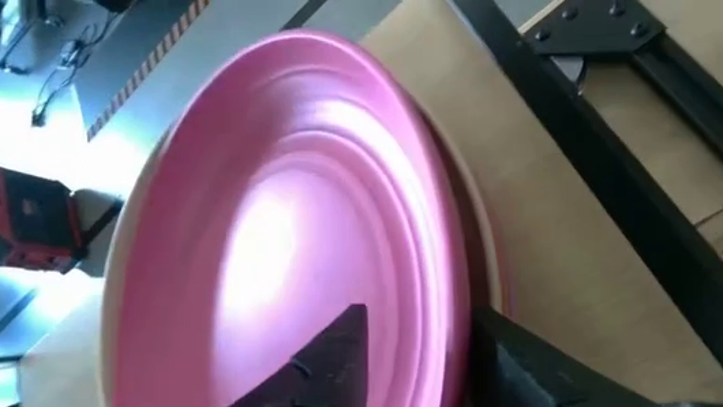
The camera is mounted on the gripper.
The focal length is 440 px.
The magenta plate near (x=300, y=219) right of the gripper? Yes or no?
no
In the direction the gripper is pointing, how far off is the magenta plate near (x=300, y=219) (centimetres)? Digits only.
7.6
